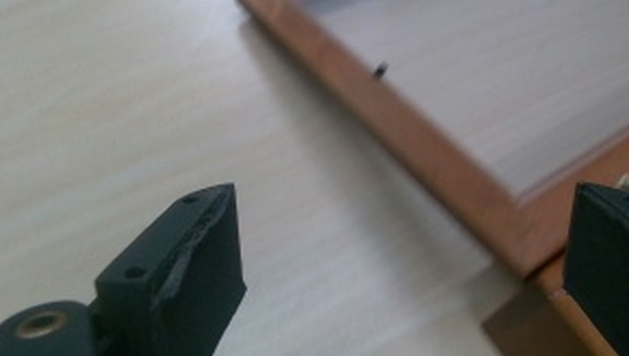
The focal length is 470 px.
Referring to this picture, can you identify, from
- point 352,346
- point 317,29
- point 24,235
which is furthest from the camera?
point 317,29

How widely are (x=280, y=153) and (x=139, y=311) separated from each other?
148mm

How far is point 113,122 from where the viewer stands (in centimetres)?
21.4

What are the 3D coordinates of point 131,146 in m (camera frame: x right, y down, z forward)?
(-0.077, -0.013, 0.208)

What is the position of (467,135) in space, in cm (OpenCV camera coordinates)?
(7.2, -2.0, 21.6)

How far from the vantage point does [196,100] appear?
22.2cm

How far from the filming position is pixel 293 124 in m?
0.216

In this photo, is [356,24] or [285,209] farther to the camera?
[356,24]

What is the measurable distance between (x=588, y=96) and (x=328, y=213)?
0.498ft

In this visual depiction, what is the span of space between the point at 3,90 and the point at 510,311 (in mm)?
231

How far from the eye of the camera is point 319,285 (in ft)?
0.580

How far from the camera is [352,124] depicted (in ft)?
0.713

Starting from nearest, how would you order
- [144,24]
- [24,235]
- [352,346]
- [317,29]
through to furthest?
[352,346], [24,235], [317,29], [144,24]

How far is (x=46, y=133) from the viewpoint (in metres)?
0.211

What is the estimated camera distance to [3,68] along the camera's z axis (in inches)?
9.01

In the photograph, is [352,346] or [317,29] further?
[317,29]

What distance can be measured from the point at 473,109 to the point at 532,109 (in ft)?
0.100

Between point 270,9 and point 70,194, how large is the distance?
122 millimetres

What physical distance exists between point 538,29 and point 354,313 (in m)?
0.195

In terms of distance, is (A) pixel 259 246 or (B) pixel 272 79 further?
(B) pixel 272 79

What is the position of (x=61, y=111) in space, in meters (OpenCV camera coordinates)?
(-0.110, -0.029, 0.217)

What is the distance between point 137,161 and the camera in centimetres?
20.4

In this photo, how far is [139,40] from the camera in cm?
24.1
